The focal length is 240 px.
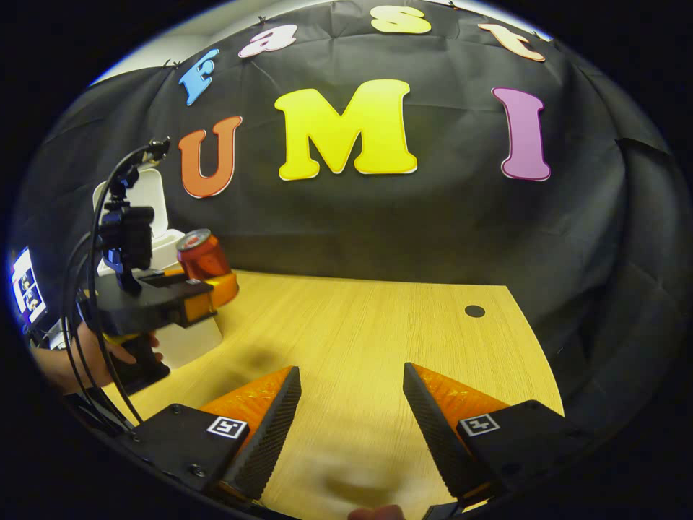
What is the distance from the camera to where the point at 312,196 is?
0.57 metres

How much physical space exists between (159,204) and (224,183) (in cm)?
23.5

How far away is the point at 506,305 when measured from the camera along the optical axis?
1.678 ft

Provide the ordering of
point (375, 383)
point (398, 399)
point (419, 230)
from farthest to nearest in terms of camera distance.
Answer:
point (419, 230) → point (375, 383) → point (398, 399)

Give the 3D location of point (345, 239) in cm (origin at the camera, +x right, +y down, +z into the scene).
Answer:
(-0.3, -6.3, 62.1)

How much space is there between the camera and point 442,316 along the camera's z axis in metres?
0.51

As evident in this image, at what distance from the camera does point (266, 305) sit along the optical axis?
59.9 centimetres

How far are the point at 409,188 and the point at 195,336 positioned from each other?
0.61 metres

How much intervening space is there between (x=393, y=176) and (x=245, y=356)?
55.8cm

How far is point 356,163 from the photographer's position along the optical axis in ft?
1.66

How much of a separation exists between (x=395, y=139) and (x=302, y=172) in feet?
0.81

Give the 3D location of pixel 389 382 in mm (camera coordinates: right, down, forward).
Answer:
(74, 242, 347)

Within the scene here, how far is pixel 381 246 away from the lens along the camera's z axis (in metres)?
0.61

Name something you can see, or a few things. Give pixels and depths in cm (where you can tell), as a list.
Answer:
- can (202, 254)
- bin (167, 249): 33.0 cm

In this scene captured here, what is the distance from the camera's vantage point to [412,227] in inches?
22.00

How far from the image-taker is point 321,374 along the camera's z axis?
373mm

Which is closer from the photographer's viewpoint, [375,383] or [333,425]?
[333,425]
